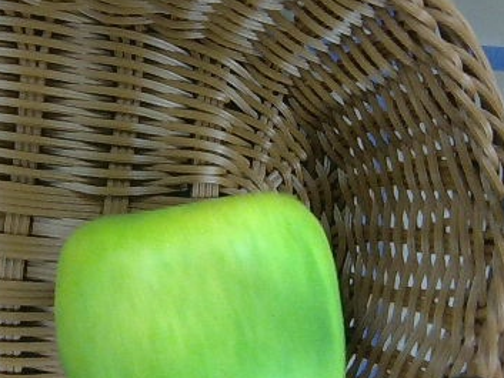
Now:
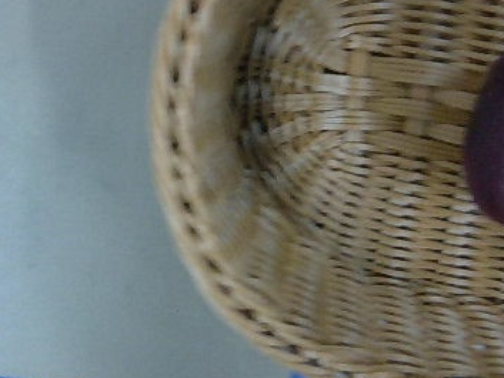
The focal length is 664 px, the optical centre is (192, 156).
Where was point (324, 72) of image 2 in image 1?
out of view
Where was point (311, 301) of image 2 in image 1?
out of view
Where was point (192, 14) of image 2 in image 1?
out of view
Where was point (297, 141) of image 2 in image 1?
out of view
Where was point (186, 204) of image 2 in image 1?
out of view
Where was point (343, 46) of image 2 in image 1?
out of view
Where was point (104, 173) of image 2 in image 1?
out of view
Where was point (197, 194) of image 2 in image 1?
out of view
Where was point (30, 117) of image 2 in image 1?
out of view
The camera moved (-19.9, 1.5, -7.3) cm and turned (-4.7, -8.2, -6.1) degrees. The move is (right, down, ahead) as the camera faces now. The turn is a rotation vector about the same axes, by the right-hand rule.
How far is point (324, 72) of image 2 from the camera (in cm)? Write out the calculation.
Match in image 1: out of view, so can't triangulate
Depth ≈ 31.5 cm
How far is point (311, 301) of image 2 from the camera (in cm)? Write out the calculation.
Match in image 1: out of view, so can't triangulate
Depth ≈ 29.0 cm
